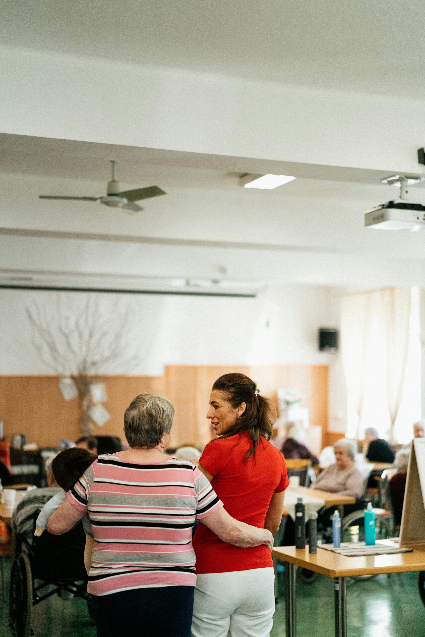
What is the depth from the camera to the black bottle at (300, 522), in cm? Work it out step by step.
Edge pixels: (300, 497), (299, 548)
Actual size across the line of sight ≈ 30.8 cm
Size in the image = √((300 − 299)² + (548 − 497)²) = 51 px
Focal length ≈ 680 px
Depth = focal length × actual size ÷ size in the image = 680 × 30.8 ÷ 51 = 410.7 cm
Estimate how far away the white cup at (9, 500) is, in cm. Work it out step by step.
Edge pixels: (8, 489), (8, 508)
Actual size across the line of sight ≈ 15.7 cm
Size in the image = 508 − 489 = 19 px
Depth = focal length × actual size ÷ size in the image = 680 × 15.7 ÷ 19 = 561.9 cm
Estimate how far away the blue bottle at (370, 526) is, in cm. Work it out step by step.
Edge pixels: (369, 502), (370, 545)
Actual size across the line of sight ≈ 27.1 cm
Size in the image = √((370 − 369)² + (545 − 502)²) = 43 px
Depth = focal length × actual size ÷ size in the image = 680 × 27.1 ÷ 43 = 428.6 cm
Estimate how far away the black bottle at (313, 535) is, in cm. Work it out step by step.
Edge pixels: (313, 511), (312, 553)
Actual size across the line of sight ≈ 24.7 cm
Size in the image = √((313 − 312)² + (553 − 511)²) = 42 px
Depth = focal length × actual size ÷ size in the image = 680 × 24.7 ÷ 42 = 399.9 cm
